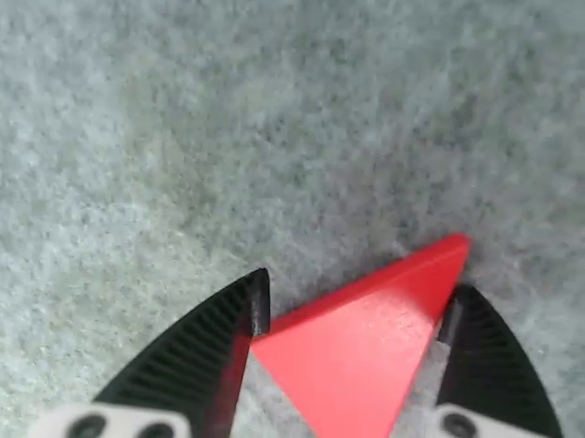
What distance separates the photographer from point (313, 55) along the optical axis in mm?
101

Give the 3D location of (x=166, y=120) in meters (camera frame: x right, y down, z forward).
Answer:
(-0.037, -0.027, 0.113)

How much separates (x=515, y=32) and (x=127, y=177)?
107 millimetres

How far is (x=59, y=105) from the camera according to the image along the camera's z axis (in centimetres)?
11.8

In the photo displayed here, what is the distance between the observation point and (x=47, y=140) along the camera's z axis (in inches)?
4.82

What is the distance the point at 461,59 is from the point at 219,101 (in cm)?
6.0

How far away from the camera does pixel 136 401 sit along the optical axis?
79mm

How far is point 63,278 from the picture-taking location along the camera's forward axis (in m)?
0.14

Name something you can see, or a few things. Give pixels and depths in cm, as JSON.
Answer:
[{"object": "red triangle", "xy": [366, 357], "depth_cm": 11.7}]

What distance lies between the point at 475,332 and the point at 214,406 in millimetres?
61

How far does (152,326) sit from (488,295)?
0.10 m

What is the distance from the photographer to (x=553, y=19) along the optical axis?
0.09 meters

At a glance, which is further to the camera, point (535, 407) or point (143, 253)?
point (143, 253)

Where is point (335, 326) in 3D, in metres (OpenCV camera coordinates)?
(0.009, 0.030, 0.114)

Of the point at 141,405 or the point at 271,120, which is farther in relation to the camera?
the point at 271,120

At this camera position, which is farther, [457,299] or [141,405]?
[457,299]

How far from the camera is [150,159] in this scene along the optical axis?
0.388ft

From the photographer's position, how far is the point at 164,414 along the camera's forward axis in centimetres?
7.4
